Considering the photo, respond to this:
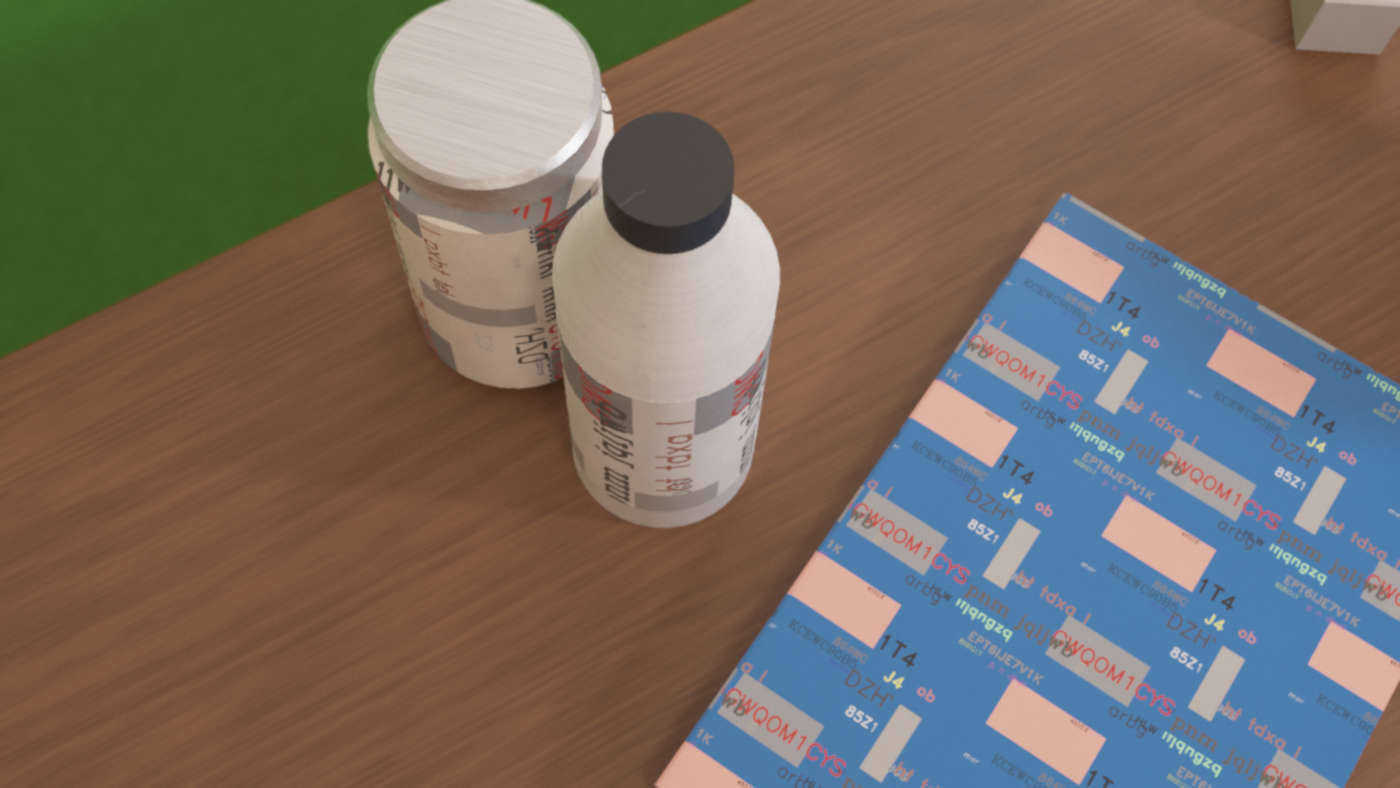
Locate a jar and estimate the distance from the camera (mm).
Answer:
(487, 174), 410 mm

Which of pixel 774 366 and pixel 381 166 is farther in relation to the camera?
pixel 774 366

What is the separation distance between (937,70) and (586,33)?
0.604m

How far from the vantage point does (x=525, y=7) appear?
1.414 feet

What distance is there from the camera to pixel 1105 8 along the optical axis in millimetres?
590

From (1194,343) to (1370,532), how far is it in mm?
77

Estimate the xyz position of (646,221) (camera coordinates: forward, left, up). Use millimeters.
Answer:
(362, 12, 38)

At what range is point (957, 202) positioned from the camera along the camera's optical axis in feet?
1.824

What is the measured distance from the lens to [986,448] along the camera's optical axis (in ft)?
1.622

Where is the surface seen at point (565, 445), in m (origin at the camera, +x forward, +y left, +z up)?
(0.516, 0.042, -0.016)

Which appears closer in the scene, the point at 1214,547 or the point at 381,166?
the point at 381,166

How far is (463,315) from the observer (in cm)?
47.4

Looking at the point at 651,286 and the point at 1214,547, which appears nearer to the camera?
the point at 651,286

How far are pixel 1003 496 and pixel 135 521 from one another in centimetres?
26.5

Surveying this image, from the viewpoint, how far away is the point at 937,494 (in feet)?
1.601

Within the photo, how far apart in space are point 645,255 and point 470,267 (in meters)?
0.082

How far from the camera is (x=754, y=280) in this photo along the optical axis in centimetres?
40.0

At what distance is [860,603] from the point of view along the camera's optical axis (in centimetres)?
47.4
